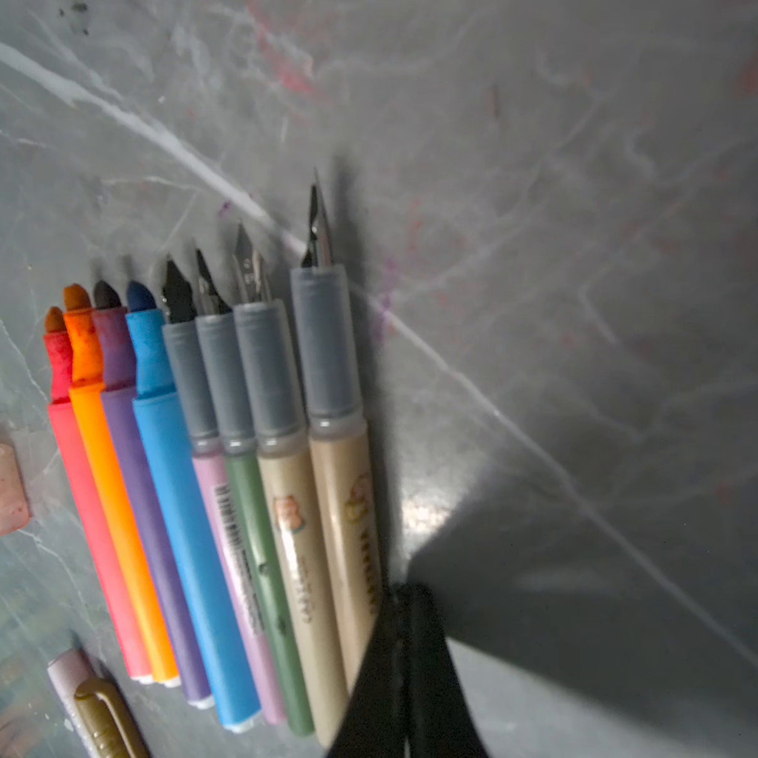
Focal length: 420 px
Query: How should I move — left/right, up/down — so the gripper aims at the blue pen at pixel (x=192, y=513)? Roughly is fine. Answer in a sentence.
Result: Lining the jaws up with the blue pen at pixel (x=192, y=513) requires a translation of 5 cm to the left and 1 cm up.
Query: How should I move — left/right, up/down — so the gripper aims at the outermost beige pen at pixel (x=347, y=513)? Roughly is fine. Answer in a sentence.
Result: Lining the jaws up with the outermost beige pen at pixel (x=347, y=513) requires a translation of 1 cm to the left and 2 cm up.
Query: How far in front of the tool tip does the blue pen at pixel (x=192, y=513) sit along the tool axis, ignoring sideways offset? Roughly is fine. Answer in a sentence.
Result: In the gripper's forward direction, the gap from the tips to the blue pen at pixel (x=192, y=513) measures 2 cm.
